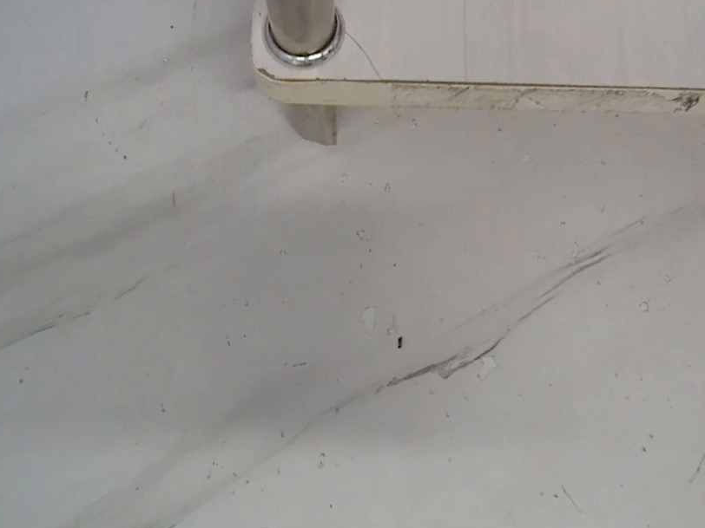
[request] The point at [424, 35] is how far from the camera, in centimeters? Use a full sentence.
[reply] The point at [424, 35] sits 23.1cm from the camera.
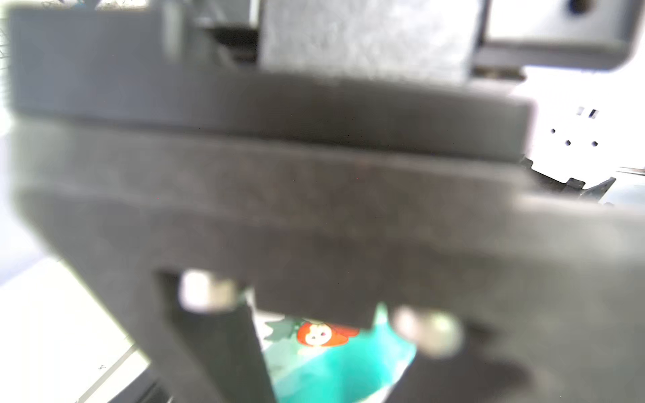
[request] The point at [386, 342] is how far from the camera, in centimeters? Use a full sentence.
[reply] The point at [386, 342] sits 8.0cm from the camera.
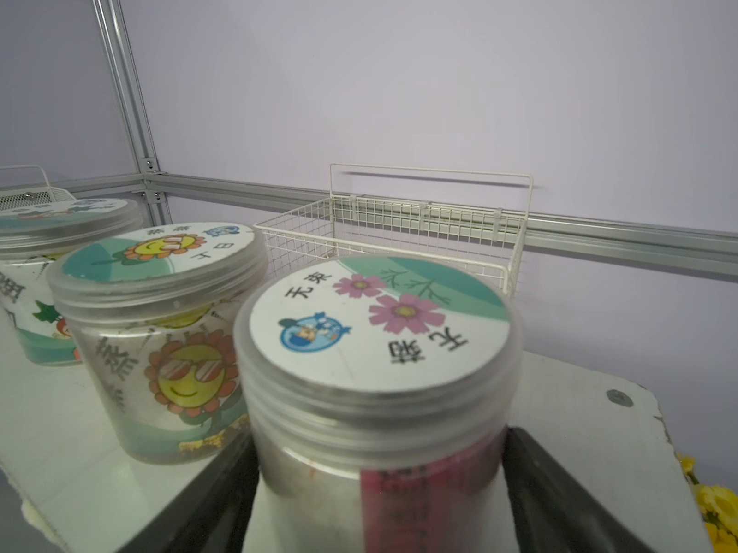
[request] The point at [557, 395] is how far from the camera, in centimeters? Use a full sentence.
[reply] The point at [557, 395] sits 17.8cm from the camera.
